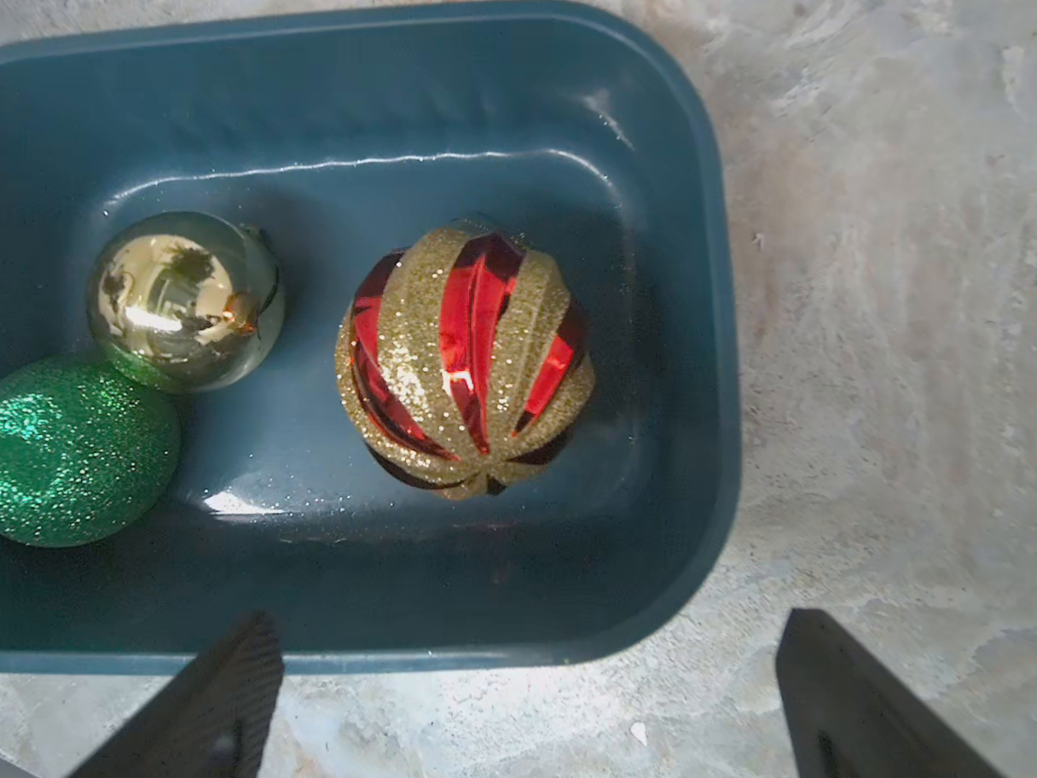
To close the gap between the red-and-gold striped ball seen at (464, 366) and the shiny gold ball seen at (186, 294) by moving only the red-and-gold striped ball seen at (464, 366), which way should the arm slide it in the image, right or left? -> left
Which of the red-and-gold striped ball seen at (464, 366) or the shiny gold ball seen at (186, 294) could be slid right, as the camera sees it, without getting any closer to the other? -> the red-and-gold striped ball
